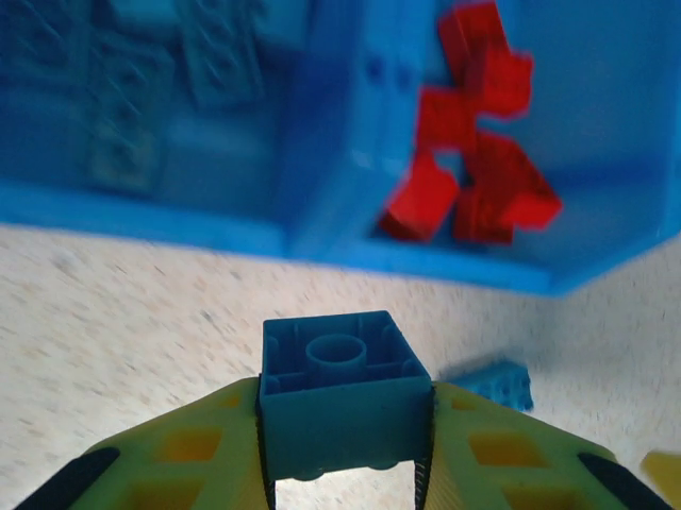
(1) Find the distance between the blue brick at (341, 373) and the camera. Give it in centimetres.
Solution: Approximately 8.4 centimetres.
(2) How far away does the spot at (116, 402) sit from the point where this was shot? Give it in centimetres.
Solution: Approximately 20.7 centimetres.
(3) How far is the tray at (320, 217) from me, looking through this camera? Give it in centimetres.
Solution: Approximately 15.4 centimetres.
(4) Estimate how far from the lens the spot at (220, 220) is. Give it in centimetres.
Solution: Approximately 17.0 centimetres.
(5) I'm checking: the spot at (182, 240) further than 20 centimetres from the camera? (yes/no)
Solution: No.
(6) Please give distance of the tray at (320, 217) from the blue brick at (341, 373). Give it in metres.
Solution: Approximately 0.080 metres.
